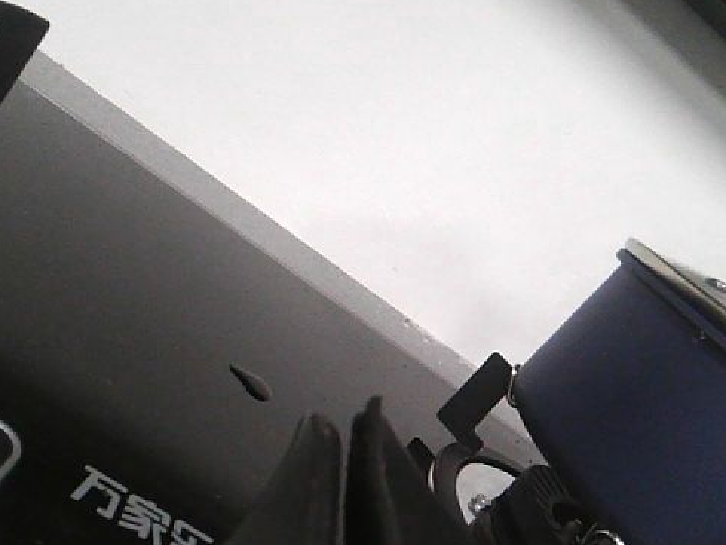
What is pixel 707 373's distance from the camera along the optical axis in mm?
265

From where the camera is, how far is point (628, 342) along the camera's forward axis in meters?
0.293

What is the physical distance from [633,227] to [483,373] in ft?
0.810

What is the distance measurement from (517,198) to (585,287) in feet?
0.318

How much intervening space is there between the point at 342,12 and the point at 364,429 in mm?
451

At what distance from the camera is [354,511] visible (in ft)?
0.337

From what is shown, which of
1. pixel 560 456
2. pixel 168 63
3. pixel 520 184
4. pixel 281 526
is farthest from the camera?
pixel 520 184

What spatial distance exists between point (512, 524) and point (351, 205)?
28.3cm

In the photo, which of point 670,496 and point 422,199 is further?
point 422,199

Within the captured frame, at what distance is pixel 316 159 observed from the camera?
0.541 meters

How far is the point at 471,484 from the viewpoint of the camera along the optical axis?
0.373 metres

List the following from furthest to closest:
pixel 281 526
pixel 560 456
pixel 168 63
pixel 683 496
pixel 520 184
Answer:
pixel 520 184 > pixel 168 63 > pixel 560 456 > pixel 683 496 > pixel 281 526

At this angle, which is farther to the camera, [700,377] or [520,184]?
[520,184]

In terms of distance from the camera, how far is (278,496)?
85 millimetres

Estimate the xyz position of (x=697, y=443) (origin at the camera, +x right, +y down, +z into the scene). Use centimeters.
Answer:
(11.7, 6.0, 26.3)

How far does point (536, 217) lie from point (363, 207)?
13.5 cm

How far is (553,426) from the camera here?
1.012ft

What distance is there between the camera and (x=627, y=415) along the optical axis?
28.3 cm

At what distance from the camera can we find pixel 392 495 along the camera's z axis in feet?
0.285

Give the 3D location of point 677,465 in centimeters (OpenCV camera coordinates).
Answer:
(11.1, 6.8, 26.5)

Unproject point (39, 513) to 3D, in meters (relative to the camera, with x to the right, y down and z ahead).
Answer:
(-0.085, 0.063, 0.192)

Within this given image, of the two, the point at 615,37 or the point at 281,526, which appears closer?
the point at 281,526

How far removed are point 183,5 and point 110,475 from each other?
0.374m
